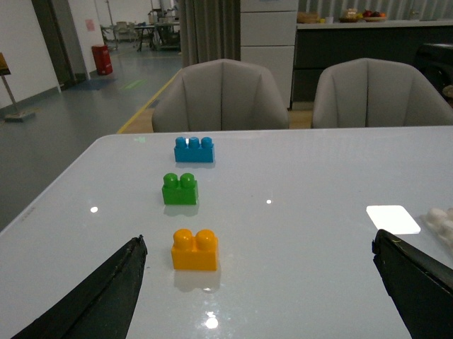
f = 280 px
### For the gripper to distance itself from the green brick @ (x=180, y=190), does it need to move left or right?
(A) right
(B) left
A

### Relative to the yellow block @ (x=195, y=248), is the green brick @ (x=180, y=190) up or down in the image?
(A) down
(B) up
B

### Is the claw left of the yellow block @ (x=195, y=248)?
(A) No
(B) Yes
A

